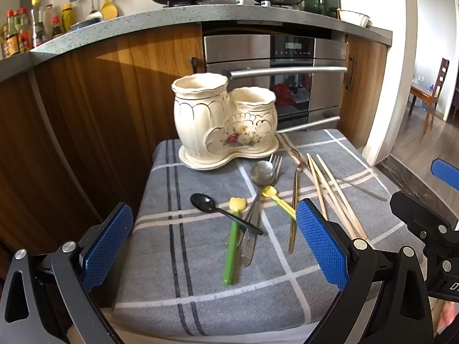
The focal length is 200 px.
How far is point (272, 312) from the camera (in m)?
0.153
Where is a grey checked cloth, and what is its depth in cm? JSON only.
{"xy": [171, 291], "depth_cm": 18.1}
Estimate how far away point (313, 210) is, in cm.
9.3
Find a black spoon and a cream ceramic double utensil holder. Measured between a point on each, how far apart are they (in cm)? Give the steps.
Black spoon: pixel (202, 201), depth ≈ 28.5 cm
Cream ceramic double utensil holder: pixel (220, 126), depth ≈ 29.5 cm
Offset in the image plane ≈ 11.2 cm
Depth offset = 29.5 − 28.5 = 1.0 cm
Total distance = √(offset in the image plane² + depth offset²) = √(11.2² + 1.0²) = 11.2 cm
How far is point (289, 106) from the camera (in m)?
0.669
